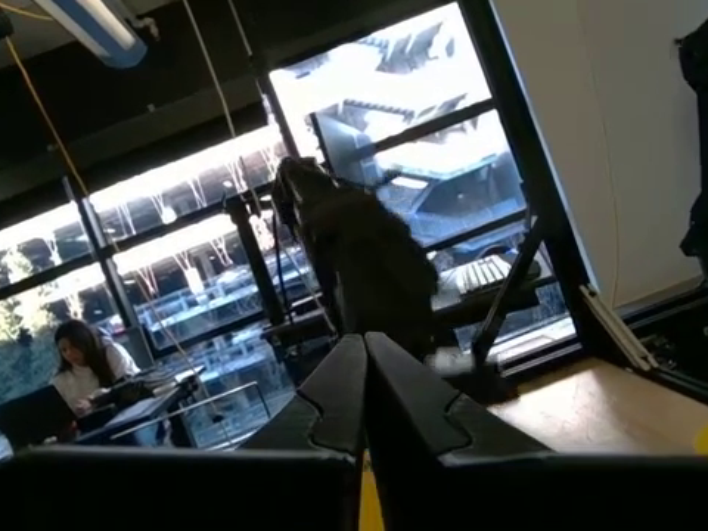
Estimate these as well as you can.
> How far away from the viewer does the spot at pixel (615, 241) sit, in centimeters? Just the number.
310.3
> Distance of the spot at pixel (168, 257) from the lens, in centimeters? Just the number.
325.2
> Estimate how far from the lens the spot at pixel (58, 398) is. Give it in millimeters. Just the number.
2184
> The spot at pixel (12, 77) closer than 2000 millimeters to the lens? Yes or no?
no
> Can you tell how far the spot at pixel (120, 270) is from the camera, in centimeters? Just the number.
321.7
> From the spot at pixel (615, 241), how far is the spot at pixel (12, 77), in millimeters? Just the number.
4091
